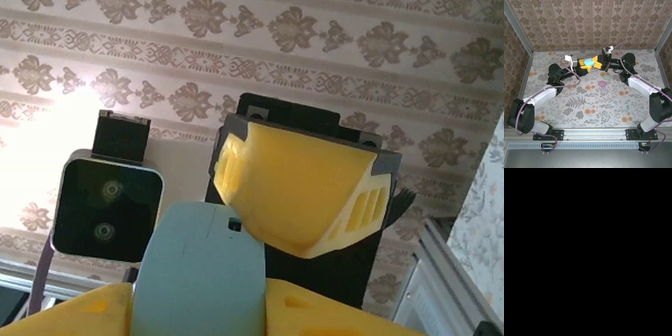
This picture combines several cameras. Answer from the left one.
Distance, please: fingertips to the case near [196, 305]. 0.016 metres
